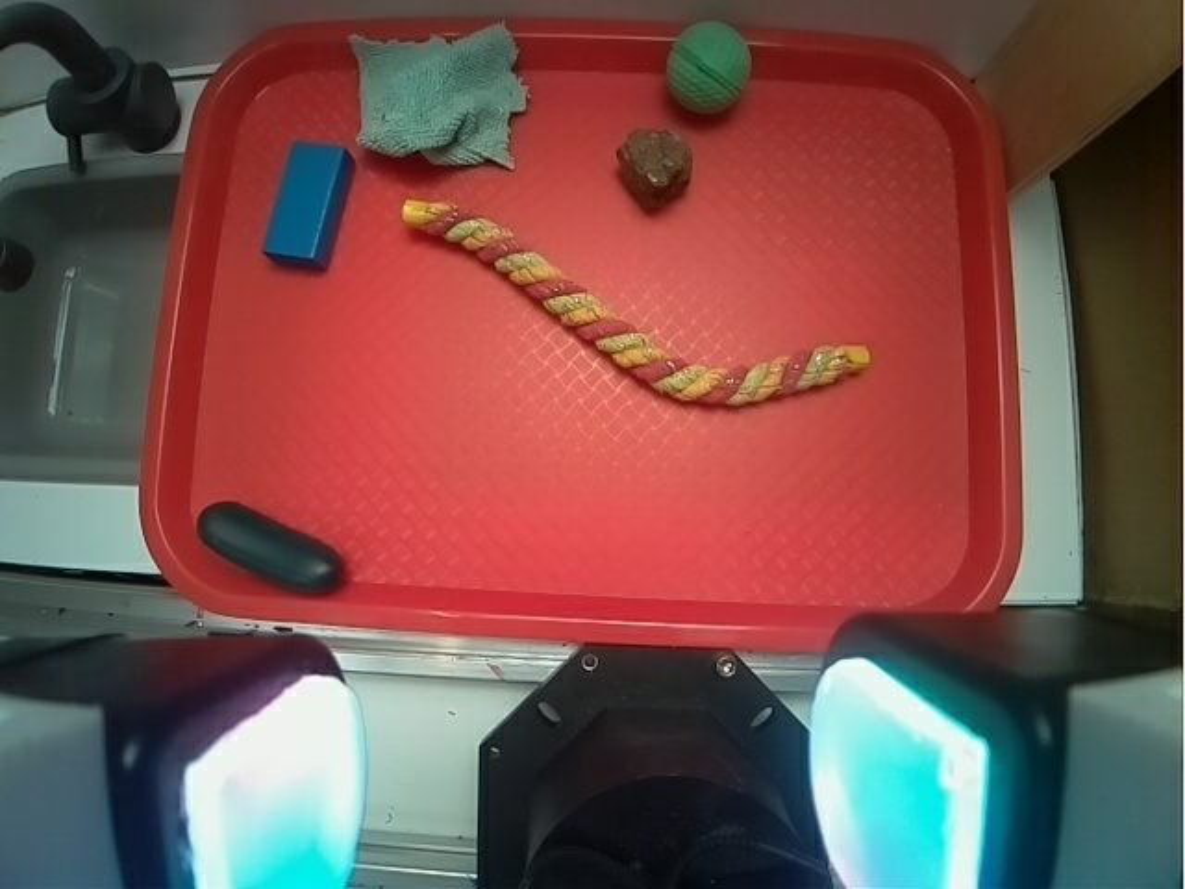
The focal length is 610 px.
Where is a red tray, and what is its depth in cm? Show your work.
Position in the image: (556, 602)
Edge pixels: (163, 314), (1014, 351)
Size in the image = sqrt((1014 - 163)^2 + (351 - 314)^2) = 852 px
Actual size: about 45.5 cm
Depth = focal length * actual size / size in the image = 610 * 45.5 / 852 = 32.6 cm
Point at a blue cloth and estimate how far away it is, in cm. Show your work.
Position in the image: (441, 93)
Edge pixels: (361, 107), (529, 95)
Size in the image = sqrt((529 - 361)^2 + (107 - 95)^2) = 168 px
Actual size: about 9.4 cm
Depth = focal length * actual size / size in the image = 610 * 9.4 / 168 = 34.1 cm
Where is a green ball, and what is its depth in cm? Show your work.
Position in the image: (710, 67)
Edge pixels: (667, 67), (750, 67)
Size in the image = 750 - 667 = 83 px
Actual size: about 4.4 cm
Depth = focal length * actual size / size in the image = 610 * 4.4 / 83 = 32.3 cm
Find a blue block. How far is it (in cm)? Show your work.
Position in the image: (308, 202)
Edge pixels: (293, 265), (325, 145)
Size in the image = sqrt((325 - 293)^2 + (265 - 145)^2) = 124 px
Actual size: about 7.0 cm
Depth = focal length * actual size / size in the image = 610 * 7.0 / 124 = 34.4 cm
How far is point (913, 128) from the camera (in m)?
0.337
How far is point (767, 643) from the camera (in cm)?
29.7
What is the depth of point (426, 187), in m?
0.336
